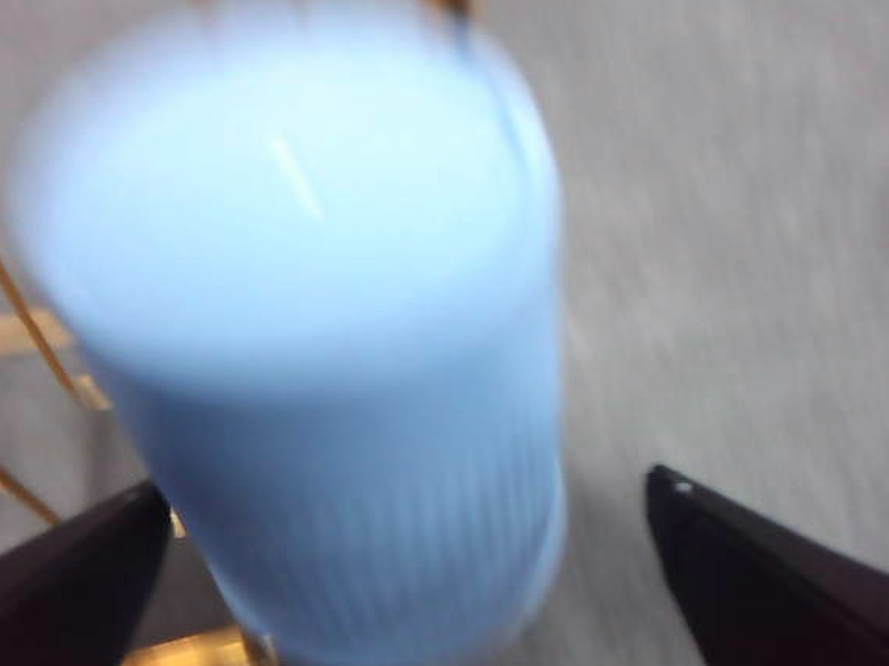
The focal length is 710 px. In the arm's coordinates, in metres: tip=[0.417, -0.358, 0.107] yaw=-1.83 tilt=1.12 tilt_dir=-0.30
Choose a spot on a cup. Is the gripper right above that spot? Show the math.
Cup: at (323, 333)
Spot straight below the gripper: (411, 492)
Offset right in the picture ≈ -0.014 m
Offset up in the picture ≈ -0.017 m, ignoring height (the point only appears above the landing spot because of the viewpoint)
Picture right, in the arm's axes = (cos(yaw), sin(yaw)) = (cos(-1.83), sin(-1.83)) = (-0.256, -0.967)
Picture up, in the arm's axes = (-sin(yaw), cos(yaw)) = (0.967, -0.256)
Move = offset right · picture right + offset up · picture up = -0.014 · (-0.256, -0.967) + (-0.017) · (0.967, -0.256) = (-0.013, 0.018) m
New position = tip + move = (0.417, -0.358) + (-0.013, 0.018) = (0.404, -0.340) m
Length of the move = √((-0.013)² + 0.018²) = 0.022 m
Lined up (within 0.02 m)? 0.022 ≥ 0.02, so no
